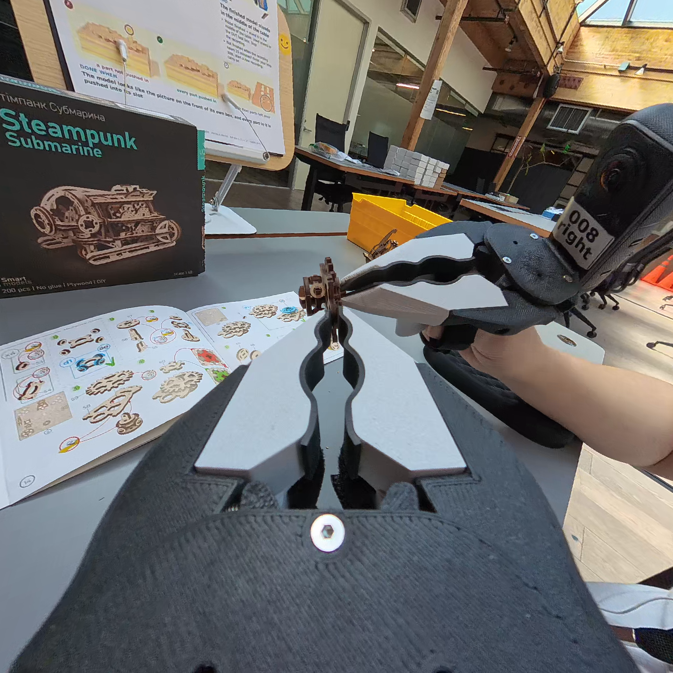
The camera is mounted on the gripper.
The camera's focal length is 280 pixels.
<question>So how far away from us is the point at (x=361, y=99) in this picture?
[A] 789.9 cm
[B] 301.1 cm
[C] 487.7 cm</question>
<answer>C</answer>
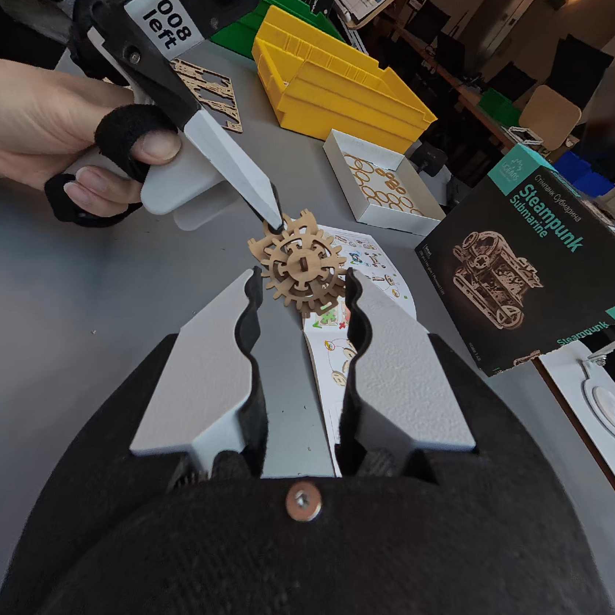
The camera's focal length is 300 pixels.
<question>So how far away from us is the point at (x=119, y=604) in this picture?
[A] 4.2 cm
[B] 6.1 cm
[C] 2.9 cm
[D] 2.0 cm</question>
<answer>A</answer>
